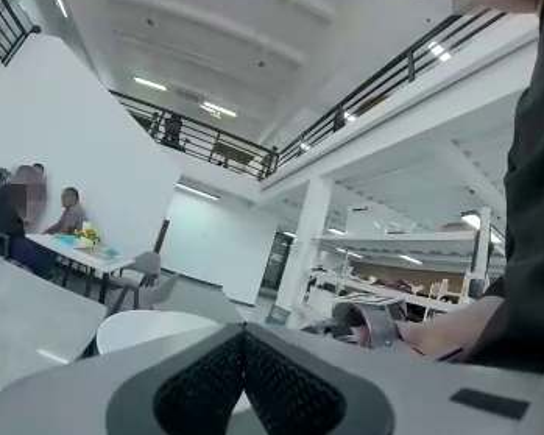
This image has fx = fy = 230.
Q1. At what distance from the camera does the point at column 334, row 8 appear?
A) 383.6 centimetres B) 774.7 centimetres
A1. A

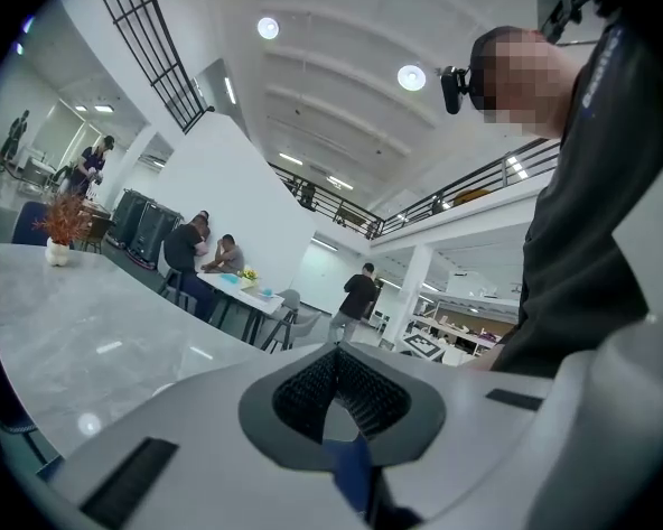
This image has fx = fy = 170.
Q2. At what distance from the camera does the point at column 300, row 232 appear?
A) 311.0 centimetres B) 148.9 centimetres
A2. A

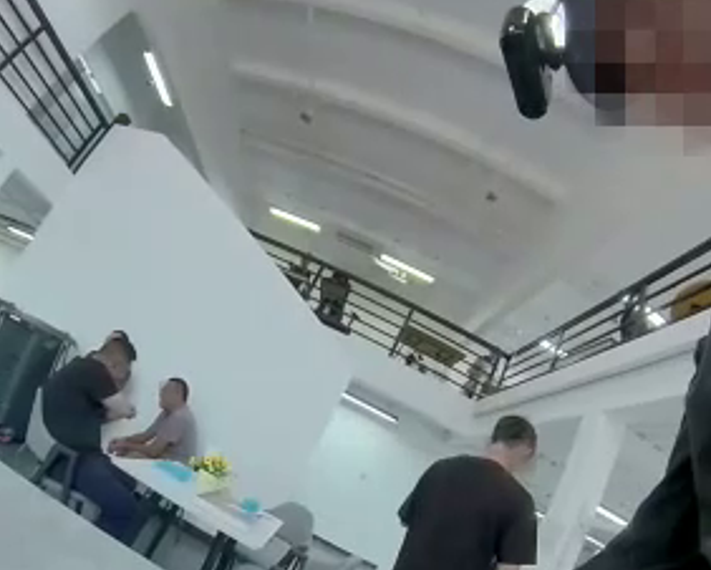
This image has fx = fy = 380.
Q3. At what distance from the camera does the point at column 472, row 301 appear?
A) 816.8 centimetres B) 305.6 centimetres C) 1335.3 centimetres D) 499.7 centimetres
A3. A

